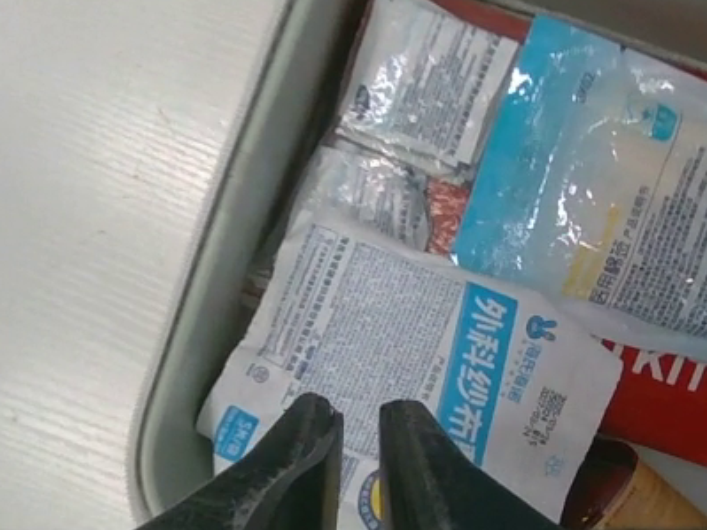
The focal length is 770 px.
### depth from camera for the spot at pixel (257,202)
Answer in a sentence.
From the lens, the spot at pixel (257,202) is about 242 millimetres away.

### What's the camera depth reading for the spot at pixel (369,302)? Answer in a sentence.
In this image, the depth of the spot at pixel (369,302) is roughly 241 millimetres.

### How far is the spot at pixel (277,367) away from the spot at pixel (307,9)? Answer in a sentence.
The spot at pixel (277,367) and the spot at pixel (307,9) are 106 millimetres apart.

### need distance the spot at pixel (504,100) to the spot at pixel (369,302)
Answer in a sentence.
The distance of the spot at pixel (504,100) from the spot at pixel (369,302) is about 79 millimetres.

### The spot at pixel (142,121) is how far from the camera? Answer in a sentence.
The scene depth at the spot at pixel (142,121) is 308 millimetres.

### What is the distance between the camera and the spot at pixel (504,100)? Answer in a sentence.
The camera is separated from the spot at pixel (504,100) by 251 millimetres.

